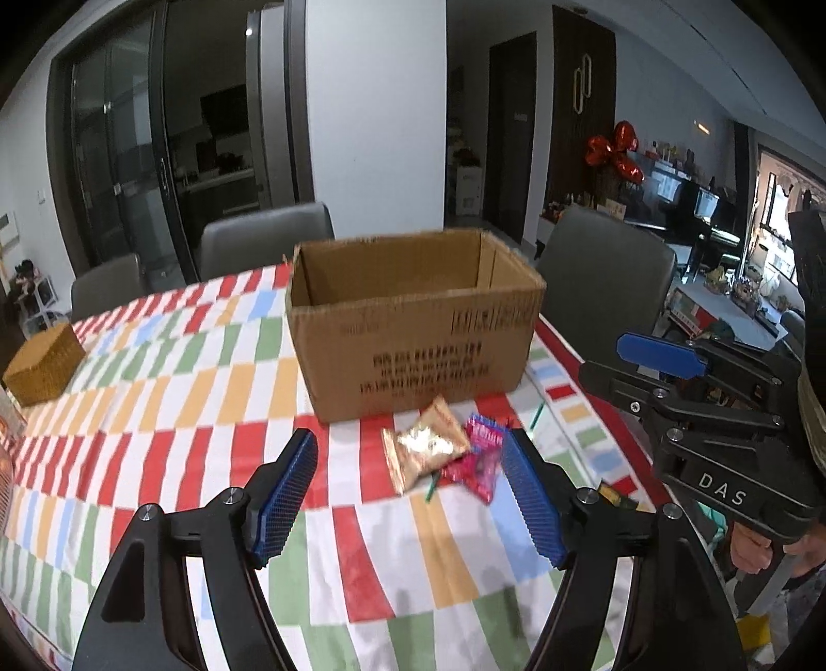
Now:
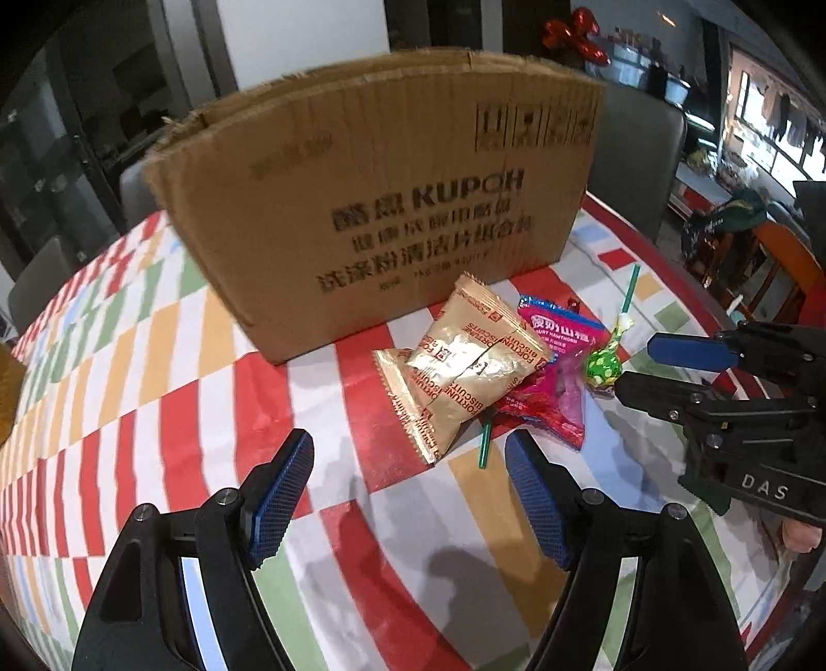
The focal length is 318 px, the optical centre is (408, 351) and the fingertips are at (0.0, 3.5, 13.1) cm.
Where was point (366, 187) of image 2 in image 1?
[392, 347]
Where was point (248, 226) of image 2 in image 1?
[332, 355]
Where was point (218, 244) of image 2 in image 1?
[315, 360]
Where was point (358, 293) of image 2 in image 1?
[379, 396]
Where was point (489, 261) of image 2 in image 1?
[459, 389]
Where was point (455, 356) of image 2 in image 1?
[421, 439]
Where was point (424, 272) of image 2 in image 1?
[418, 391]
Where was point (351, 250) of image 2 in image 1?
[380, 374]
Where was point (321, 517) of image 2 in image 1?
[331, 510]
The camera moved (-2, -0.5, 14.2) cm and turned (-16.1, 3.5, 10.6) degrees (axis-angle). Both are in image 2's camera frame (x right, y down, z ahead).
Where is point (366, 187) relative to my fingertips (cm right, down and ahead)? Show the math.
Match in image 1: (392, 347)
Lens distortion: too large to triangulate
Estimated depth ≈ 12.2 cm
Right of the camera ≈ -1.8 cm
Down from the camera ≈ -7.0 cm
From the fingertips = (right, down, depth) - fingertips = (-1.8, -7.0, 12.2) - (0.0, 3.5, 13.1) = (-1.8, -10.5, -0.9) cm
Between the fingers? no
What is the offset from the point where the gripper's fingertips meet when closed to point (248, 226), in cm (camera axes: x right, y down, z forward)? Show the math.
Match in image 1: (332, 355)
Lens distortion: too large to triangulate
Estimated depth ≈ 11.3 cm
Right of the camera ≈ -6.7 cm
Down from the camera ≈ -5.2 cm
From the fingertips = (right, down, depth) - fingertips = (-6.7, -5.2, 11.3) - (0.0, 3.5, 13.1) = (-6.7, -8.7, -1.8) cm
Between the fingers? no
